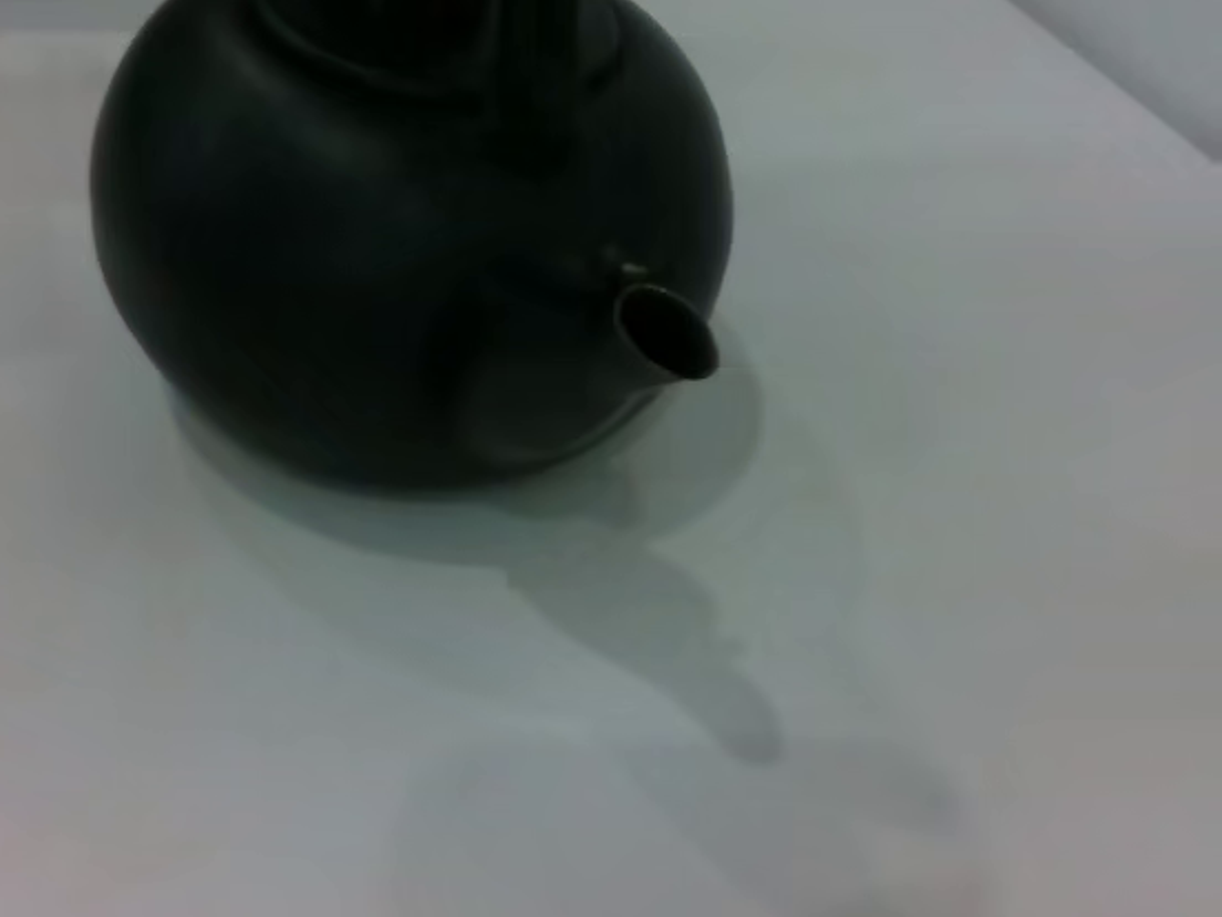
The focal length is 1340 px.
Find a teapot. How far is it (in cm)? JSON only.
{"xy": [412, 171], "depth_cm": 22.7}
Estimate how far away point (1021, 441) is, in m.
0.322
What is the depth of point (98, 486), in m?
0.273
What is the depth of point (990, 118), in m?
0.445
